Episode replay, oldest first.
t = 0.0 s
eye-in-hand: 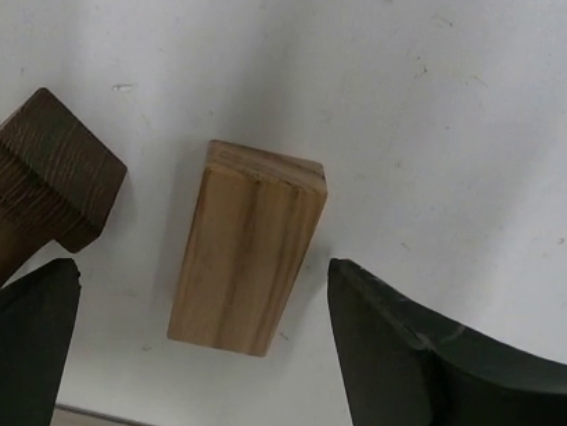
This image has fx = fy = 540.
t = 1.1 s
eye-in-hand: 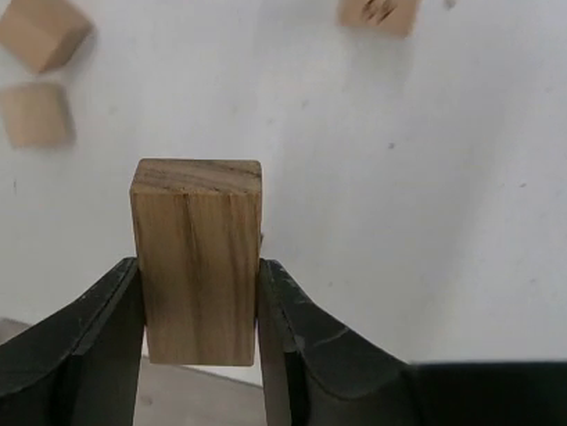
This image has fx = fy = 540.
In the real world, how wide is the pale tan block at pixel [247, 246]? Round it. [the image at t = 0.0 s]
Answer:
The pale tan block at pixel [247, 246]: about 1 inch.
